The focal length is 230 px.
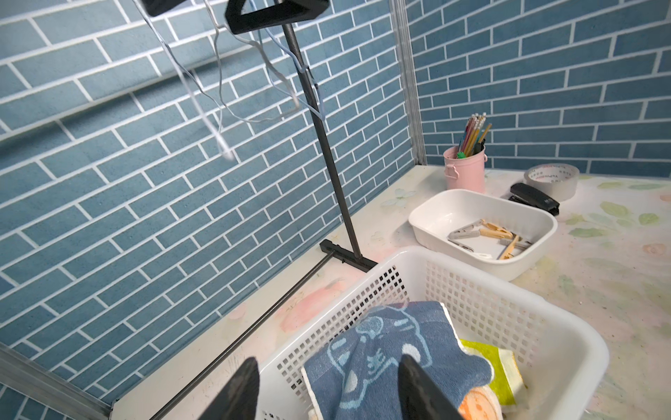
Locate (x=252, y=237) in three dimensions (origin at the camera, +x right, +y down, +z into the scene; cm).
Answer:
(-20.8, 3.3, 64.4)

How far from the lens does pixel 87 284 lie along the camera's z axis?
1.507 feet

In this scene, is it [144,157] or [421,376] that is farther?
[144,157]

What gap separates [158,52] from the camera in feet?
1.495

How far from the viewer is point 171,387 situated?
0.492 metres

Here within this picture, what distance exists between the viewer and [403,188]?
792 millimetres

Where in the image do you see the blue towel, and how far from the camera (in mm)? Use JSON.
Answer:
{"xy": [381, 349], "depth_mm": 305}

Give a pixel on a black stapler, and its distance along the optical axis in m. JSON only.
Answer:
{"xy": [534, 198], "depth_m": 0.498}

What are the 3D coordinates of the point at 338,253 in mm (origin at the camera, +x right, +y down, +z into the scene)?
(25, 70, 609)

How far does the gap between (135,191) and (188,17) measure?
344 millimetres

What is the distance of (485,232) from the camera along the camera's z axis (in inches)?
19.72

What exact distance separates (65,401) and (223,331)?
309 mm

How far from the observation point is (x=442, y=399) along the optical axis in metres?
0.067

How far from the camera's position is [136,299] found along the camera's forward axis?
51.4cm

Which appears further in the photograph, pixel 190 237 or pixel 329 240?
pixel 329 240

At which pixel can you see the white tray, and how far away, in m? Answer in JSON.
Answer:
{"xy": [472, 194], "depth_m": 0.531}

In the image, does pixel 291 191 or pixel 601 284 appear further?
pixel 291 191

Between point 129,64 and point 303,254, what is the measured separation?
534 millimetres

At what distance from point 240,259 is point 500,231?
618 millimetres

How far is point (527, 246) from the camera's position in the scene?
1.453 feet
